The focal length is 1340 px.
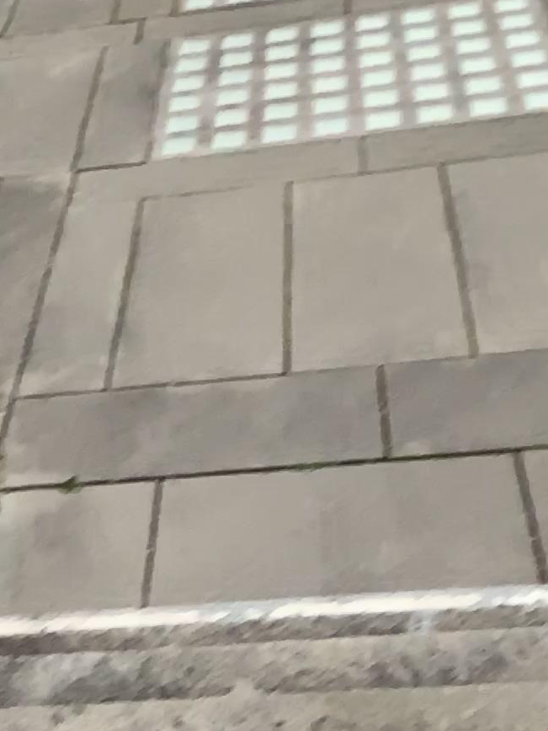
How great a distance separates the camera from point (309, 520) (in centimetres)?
466

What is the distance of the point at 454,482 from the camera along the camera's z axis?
4745 millimetres

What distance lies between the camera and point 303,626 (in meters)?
4.08

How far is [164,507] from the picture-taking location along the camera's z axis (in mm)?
4821

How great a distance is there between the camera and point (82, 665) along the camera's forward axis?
3932 mm
